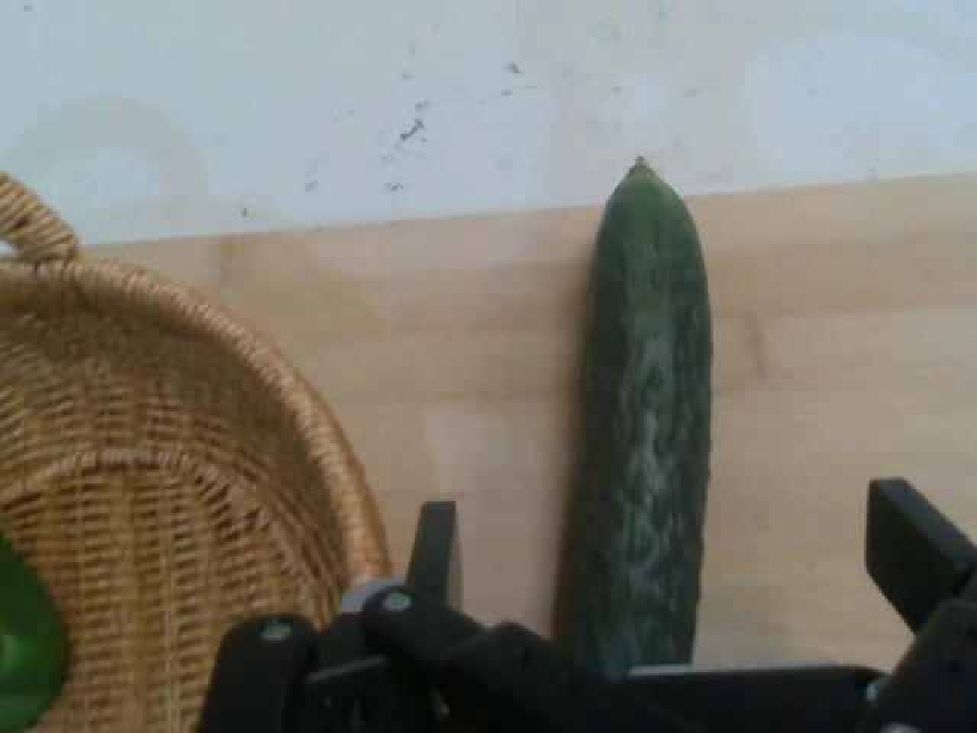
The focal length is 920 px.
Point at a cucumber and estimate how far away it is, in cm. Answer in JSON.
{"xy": [648, 429], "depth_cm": 25.5}
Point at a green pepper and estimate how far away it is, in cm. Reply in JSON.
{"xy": [23, 648], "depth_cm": 27.7}
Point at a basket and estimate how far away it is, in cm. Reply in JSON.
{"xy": [183, 457], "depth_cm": 31.9}
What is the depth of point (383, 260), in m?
0.34
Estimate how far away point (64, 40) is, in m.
0.44
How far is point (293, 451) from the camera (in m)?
0.27
